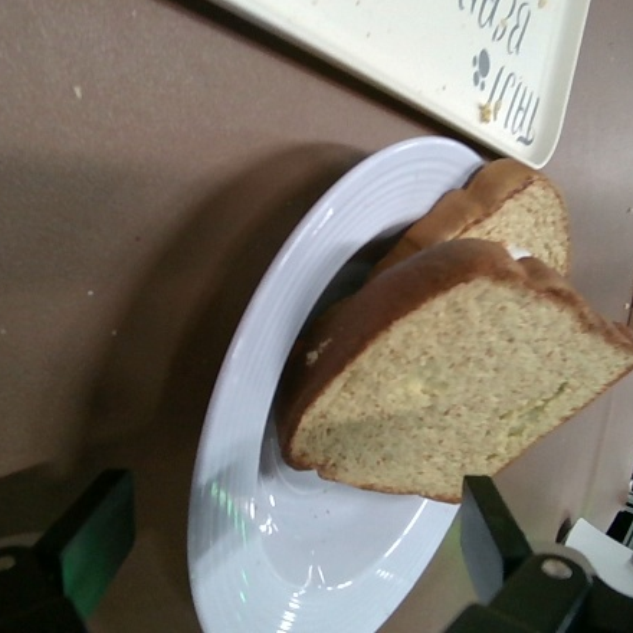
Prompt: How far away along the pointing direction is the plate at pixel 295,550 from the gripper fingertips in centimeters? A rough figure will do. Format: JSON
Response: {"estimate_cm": 5}

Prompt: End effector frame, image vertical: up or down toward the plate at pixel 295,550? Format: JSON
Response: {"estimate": "down"}

